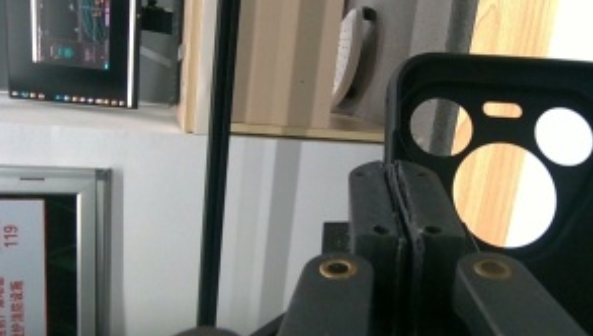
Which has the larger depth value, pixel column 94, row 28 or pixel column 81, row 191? pixel column 94, row 28
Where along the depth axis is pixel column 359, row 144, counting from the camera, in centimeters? 135
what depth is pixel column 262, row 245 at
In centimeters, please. 133
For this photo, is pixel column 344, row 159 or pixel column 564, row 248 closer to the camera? pixel column 564, row 248
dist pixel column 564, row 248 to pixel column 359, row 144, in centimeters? 125
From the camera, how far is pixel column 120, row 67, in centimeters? 150
